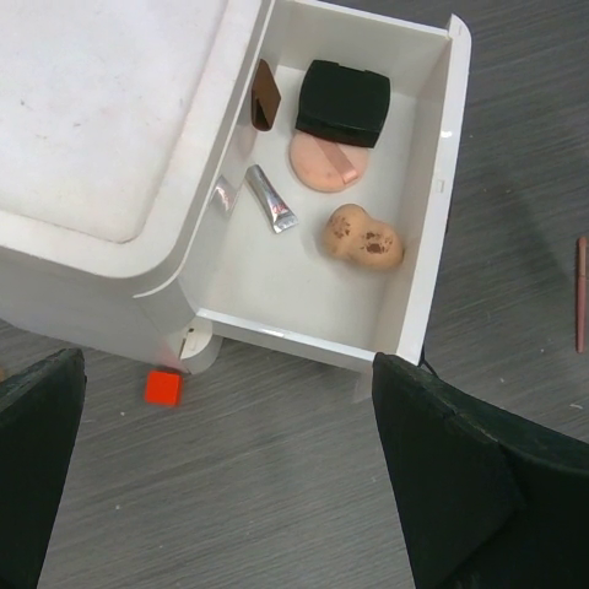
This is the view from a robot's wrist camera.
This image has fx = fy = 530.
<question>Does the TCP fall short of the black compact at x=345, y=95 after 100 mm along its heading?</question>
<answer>yes</answer>
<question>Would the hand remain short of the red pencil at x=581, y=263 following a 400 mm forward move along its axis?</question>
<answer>no</answer>
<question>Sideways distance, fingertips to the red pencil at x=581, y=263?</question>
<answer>307 mm right</answer>
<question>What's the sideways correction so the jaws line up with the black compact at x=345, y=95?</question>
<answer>84 mm right</answer>
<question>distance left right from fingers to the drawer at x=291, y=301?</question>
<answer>42 mm right</answer>
